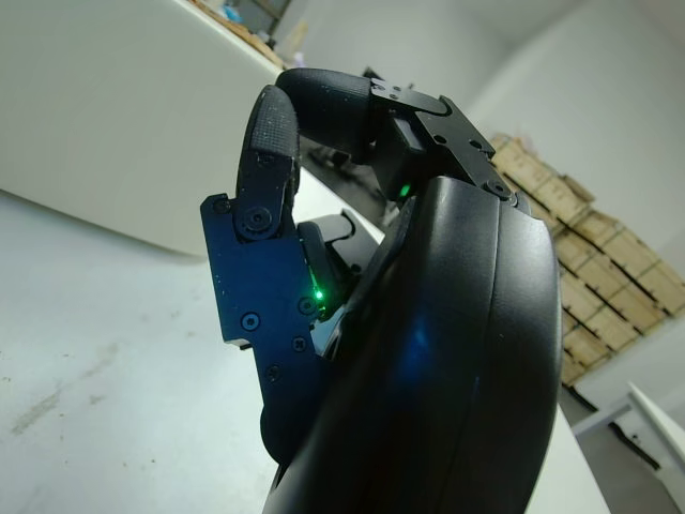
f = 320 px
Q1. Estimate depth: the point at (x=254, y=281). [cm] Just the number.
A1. 7.3

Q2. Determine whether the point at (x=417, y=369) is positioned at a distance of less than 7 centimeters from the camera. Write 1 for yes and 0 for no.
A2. 1

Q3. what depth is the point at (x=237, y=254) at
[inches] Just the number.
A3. 2.9

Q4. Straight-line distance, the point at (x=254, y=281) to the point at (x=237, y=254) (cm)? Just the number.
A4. 0.7

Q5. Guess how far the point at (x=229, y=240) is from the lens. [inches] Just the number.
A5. 3.0

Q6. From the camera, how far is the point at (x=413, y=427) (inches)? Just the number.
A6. 1.9

